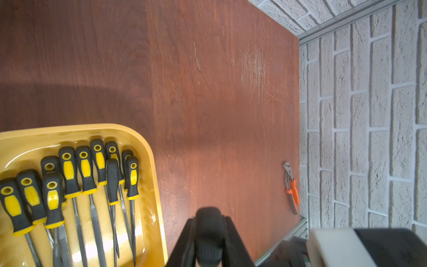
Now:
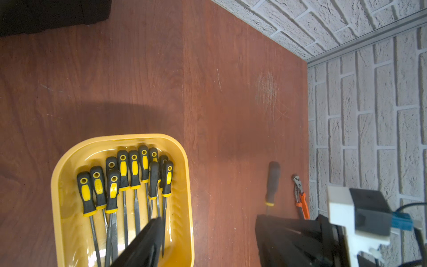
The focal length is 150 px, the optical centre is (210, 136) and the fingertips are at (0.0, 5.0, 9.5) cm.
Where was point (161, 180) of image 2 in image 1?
[125, 180]
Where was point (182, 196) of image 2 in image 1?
[151, 197]
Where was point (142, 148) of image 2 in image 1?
[94, 142]
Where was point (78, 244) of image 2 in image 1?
out of view
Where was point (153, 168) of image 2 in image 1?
[109, 167]
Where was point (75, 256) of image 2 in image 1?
out of view
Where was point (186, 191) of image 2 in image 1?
[153, 192]
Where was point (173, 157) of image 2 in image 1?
[138, 152]
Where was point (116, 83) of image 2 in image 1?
[50, 58]
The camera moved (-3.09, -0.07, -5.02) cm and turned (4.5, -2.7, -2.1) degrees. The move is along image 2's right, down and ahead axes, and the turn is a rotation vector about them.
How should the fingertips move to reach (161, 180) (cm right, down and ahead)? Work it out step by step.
In image 1: (125, 180)
Lens distortion: small
Without the rotation = (125, 180) rotated by (-4.5, 2.7, 2.1) degrees = (130, 189)
Parallax in x = 130 − 161 = -31 px
Pixels from centre = 130 − 210 = -80 px
Depth = (focal length × move right − pixels from centre × move ahead) ÷ parallax = (150 × (-3.09) − (-80) × (-5.02)) ÷ (-31) = (-463.5 − 401.6) ÷ (-31) = -865.1 ÷ (-31) = 27.9 cm
Right of the camera ≈ -9.2 cm
Down from the camera ≈ 7.6 cm
Offset = (right, down, depth) − fingertips = (-9.2, 7.6, 27.9) − (0.0, 5.0, 9.5) = (-9.2, 2.6, 18.4) cm
Would closing now pinch that exact spot? no
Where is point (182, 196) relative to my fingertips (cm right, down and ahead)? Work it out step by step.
In image 1: (151, 197)
Lens distortion: small
Without the rotation = (151, 197) rotated by (-4.5, 2.7, 2.1) degrees = (155, 208)
Parallax in x = 155 − 182 = -27 px
Pixels from centre = 155 − 210 = -55 px
Depth = (focal length × move right − pixels from centre × move ahead) ÷ parallax = (150 × (-3.09) − (-55) × (-5.02)) ÷ (-27) = (-463.5 − 276.1) ÷ (-27) = -739.6 ÷ (-27) = 27.4 cm
Right of the camera ≈ -5.2 cm
Down from the camera ≈ 10.2 cm
Offset = (right, down, depth) − fingertips = (-5.2, 10.2, 27.4) − (0.0, 5.0, 9.5) = (-5.2, 5.2, 17.9) cm
Would closing now pinch that exact spot? no
